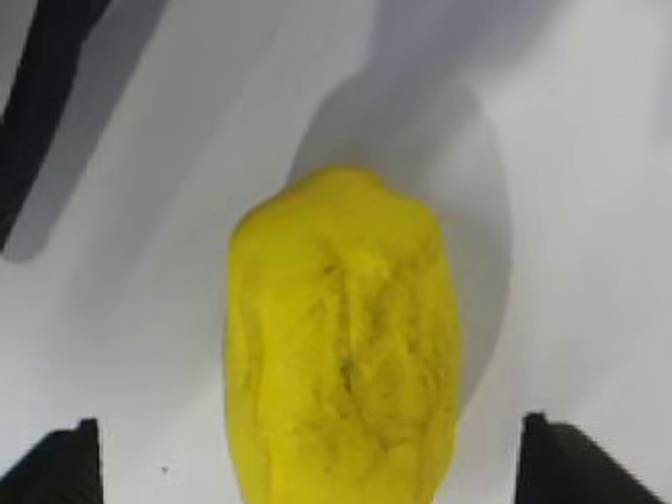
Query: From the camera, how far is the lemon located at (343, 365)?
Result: 17.1 cm
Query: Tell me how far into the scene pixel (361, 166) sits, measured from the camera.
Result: 21.3 cm
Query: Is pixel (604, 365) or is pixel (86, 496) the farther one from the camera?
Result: pixel (604, 365)
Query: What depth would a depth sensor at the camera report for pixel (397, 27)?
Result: 21.2 cm
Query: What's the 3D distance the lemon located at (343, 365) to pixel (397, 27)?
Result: 7.9 cm
